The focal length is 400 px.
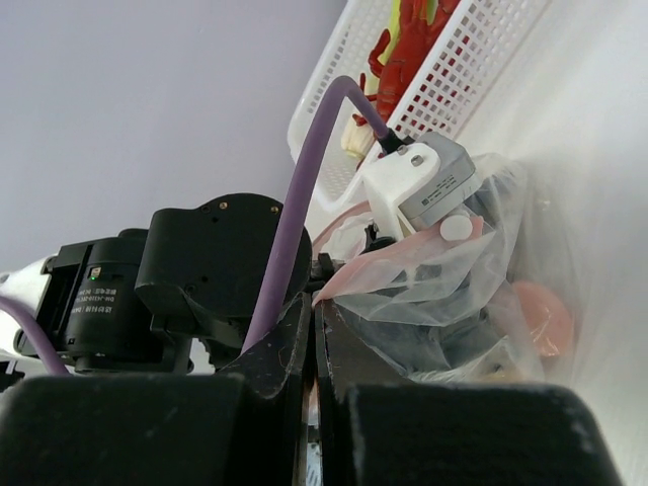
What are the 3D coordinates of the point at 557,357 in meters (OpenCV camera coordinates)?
(0.169, 0.081, 0.285)

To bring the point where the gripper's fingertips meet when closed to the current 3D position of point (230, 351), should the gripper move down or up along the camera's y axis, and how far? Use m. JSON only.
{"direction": "down", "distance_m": 0.033}

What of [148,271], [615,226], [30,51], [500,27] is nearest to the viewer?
[148,271]

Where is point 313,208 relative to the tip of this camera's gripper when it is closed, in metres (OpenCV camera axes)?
(-0.015, -0.087, 0.549)

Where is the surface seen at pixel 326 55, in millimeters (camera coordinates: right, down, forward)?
(4, -269, 556)

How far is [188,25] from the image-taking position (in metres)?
0.710

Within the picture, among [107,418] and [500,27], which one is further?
[500,27]

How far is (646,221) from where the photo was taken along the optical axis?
0.261 meters

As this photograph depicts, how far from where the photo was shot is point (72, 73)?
644 mm

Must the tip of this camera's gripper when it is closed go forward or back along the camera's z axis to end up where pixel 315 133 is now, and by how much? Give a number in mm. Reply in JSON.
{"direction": "back", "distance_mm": 18}

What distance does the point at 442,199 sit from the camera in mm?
200

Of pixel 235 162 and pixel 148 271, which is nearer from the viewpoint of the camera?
pixel 148 271

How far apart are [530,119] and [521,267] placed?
14.0 centimetres

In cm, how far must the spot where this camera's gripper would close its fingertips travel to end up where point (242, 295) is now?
2.6

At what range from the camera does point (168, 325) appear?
0.183 m

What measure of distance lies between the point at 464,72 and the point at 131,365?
0.372m

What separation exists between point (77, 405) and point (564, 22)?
458mm

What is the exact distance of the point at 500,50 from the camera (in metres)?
0.383

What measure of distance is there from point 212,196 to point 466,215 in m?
0.643

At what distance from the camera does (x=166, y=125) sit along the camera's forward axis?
0.719 m

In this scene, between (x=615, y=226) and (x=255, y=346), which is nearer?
(x=255, y=346)

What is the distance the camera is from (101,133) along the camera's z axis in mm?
676

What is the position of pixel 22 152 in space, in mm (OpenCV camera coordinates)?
(-486, -152, 632)

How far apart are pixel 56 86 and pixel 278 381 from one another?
764 millimetres

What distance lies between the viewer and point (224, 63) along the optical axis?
74.8 cm

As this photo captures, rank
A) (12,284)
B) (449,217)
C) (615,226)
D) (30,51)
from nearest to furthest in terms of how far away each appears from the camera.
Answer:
1. (449,217)
2. (12,284)
3. (615,226)
4. (30,51)

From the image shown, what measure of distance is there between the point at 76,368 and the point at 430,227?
19.4cm
